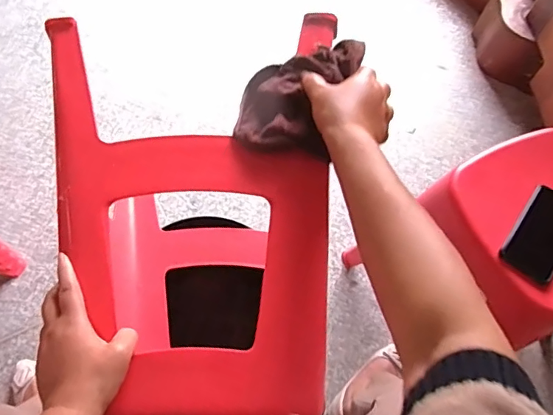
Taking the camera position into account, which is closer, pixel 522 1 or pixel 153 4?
pixel 522 1

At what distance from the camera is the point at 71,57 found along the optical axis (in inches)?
21.56

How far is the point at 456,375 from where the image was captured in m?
0.30

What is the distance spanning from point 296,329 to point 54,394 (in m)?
0.24

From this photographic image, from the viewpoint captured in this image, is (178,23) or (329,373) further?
(178,23)

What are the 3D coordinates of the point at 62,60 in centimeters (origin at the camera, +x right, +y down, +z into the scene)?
(-25.5, -17.5, 54.5)

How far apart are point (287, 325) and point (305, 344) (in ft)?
0.09

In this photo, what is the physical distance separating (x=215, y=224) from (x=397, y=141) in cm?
67.3

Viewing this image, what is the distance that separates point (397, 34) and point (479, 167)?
0.91 metres

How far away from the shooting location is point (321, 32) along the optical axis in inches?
23.98

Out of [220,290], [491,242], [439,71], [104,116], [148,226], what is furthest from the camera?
[439,71]

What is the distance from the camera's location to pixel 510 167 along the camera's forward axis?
81.6 centimetres

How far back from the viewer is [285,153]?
0.53 meters

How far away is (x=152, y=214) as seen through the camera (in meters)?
0.84

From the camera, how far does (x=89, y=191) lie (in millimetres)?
518

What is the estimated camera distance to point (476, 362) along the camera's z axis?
31.0 cm

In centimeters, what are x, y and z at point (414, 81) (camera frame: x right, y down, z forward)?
(41.7, -38.5, 147.2)

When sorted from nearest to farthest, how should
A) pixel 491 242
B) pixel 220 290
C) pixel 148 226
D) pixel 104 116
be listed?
pixel 491 242 < pixel 148 226 < pixel 220 290 < pixel 104 116

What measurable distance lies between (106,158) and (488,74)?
1.36 metres

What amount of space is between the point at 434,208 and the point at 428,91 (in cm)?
75.9

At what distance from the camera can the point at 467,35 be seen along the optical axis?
1.59 meters

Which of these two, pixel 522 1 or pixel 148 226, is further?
pixel 522 1

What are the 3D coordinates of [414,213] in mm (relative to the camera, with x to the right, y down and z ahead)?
(113, 5, 400)
